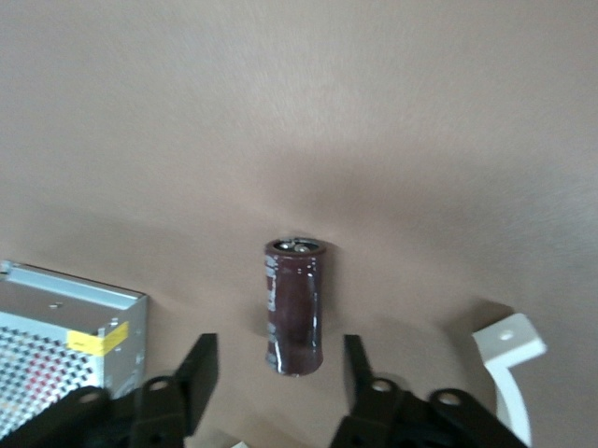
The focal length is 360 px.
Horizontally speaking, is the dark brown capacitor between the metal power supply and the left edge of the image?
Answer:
no
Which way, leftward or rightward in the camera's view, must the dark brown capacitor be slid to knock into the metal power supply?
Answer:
leftward
